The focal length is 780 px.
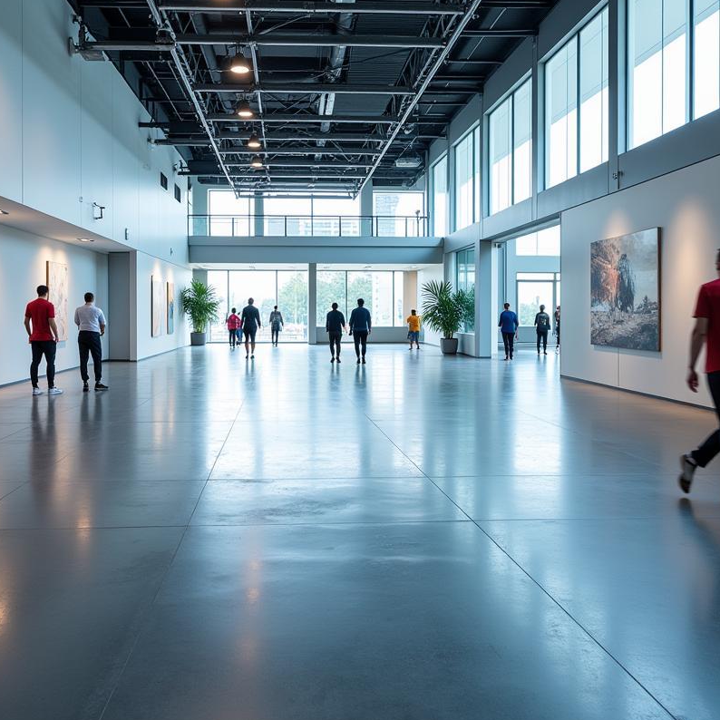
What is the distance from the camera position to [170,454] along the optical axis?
284 inches

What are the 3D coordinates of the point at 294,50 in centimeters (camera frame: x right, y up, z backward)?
(-146, 690, -1718)

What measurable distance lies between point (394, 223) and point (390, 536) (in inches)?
1029

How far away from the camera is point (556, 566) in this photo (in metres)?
4.04

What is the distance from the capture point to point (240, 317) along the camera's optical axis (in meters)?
34.1

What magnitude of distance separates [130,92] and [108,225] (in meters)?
4.22

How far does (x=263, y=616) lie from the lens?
341 centimetres

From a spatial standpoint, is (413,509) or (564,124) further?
(564,124)

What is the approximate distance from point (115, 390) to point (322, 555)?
996 centimetres

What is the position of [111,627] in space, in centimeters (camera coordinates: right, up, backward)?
(-102, -110, -328)

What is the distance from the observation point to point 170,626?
3.30 metres

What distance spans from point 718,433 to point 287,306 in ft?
107

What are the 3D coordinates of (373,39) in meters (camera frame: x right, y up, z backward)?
(0.24, 5.79, -13.91)

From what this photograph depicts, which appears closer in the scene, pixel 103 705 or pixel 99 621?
pixel 103 705

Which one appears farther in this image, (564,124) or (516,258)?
(516,258)

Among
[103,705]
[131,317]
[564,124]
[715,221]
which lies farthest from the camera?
[131,317]

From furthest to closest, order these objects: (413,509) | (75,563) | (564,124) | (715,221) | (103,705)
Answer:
(564,124)
(715,221)
(413,509)
(75,563)
(103,705)

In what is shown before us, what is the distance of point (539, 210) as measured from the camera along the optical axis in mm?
17190

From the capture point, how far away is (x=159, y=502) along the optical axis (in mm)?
5389

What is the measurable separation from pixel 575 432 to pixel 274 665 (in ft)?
20.3

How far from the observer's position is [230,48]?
55.7ft

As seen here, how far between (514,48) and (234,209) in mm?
19331

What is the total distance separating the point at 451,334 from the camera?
24.5m
